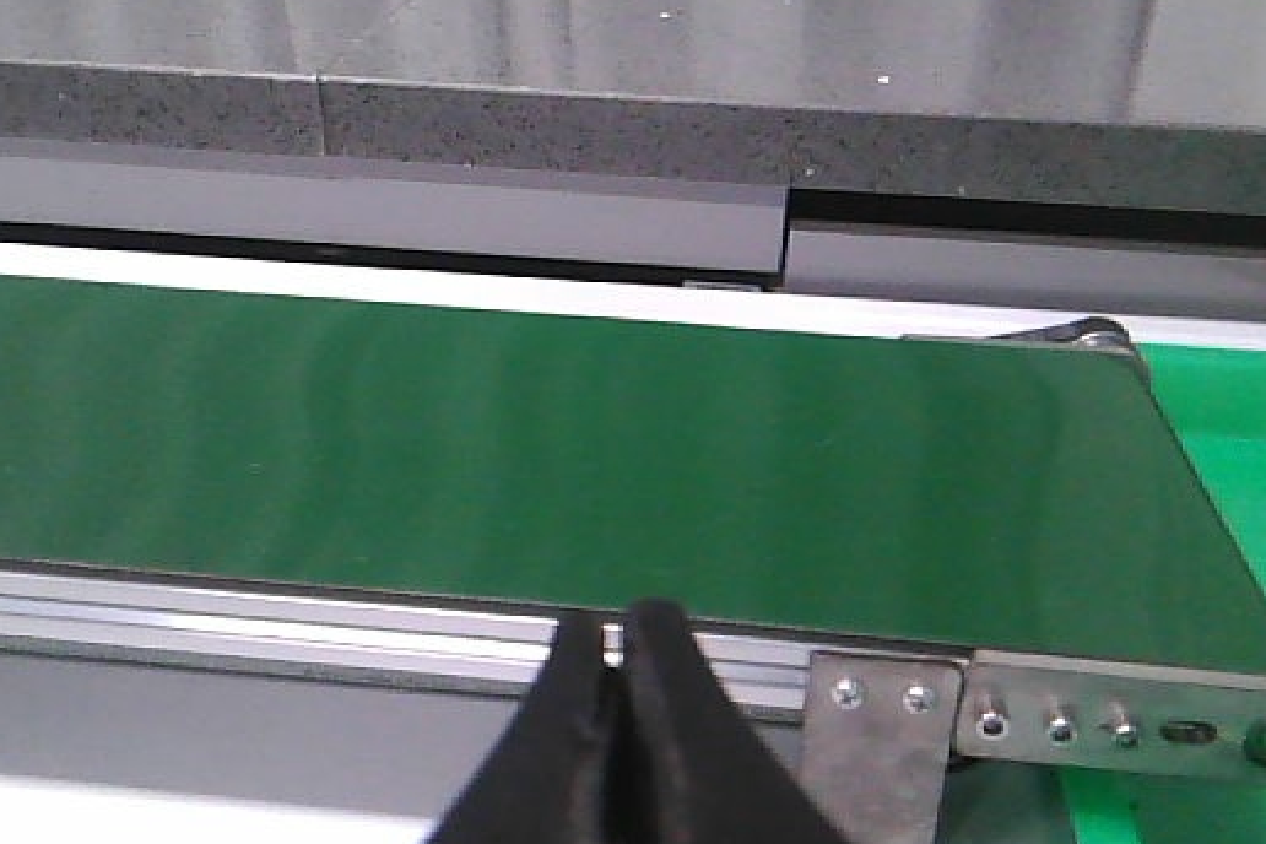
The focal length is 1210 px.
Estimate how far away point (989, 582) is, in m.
0.29
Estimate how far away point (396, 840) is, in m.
0.31
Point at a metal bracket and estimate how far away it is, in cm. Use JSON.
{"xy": [877, 712], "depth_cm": 27.6}
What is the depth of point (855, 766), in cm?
28.4
